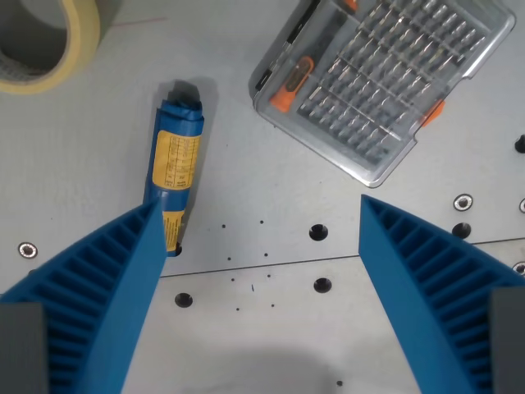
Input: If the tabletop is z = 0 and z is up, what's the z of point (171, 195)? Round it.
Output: It's 0.03 m up.
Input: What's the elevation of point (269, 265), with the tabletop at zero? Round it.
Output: Its height is 0.00 m.
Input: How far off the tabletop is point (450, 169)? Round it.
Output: Its height is 0.00 m.
